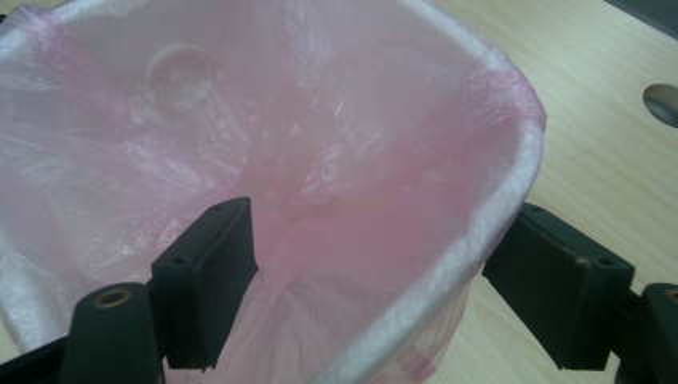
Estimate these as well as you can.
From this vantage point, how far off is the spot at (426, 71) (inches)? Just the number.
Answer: 5
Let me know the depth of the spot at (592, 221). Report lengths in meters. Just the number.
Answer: 0.25
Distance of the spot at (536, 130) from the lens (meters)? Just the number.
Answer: 0.09
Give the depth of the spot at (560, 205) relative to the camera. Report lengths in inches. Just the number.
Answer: 10
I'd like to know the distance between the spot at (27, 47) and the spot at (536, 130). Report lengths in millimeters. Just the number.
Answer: 138
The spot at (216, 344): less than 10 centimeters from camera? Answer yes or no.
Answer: Yes
